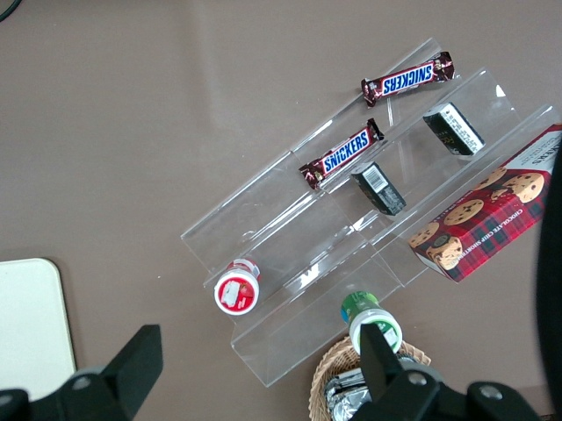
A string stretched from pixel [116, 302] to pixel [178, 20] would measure 48.0 cm.
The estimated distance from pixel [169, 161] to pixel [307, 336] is 35.7 cm.
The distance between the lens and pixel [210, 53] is 56.7 cm.
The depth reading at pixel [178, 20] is 56.2 cm.
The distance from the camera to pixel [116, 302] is 60.1 cm.
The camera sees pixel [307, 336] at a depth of 52.0 cm.
